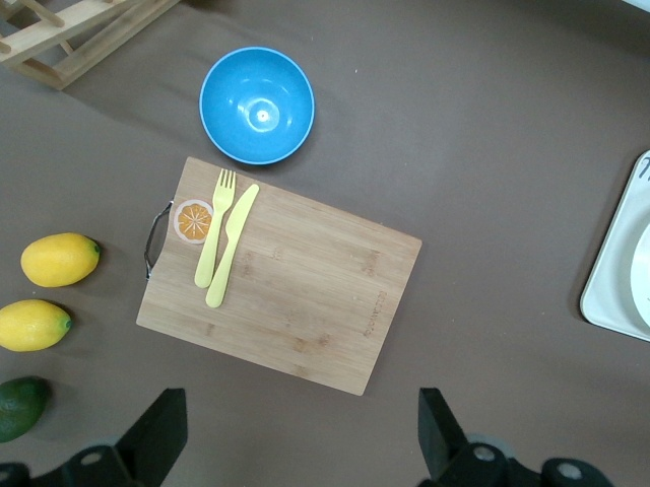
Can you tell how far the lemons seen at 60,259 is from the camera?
around 18.8 inches
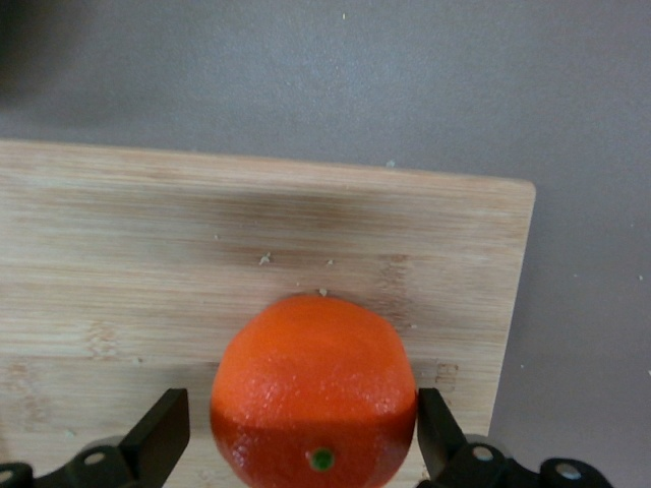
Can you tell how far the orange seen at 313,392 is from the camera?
around 4.8 inches
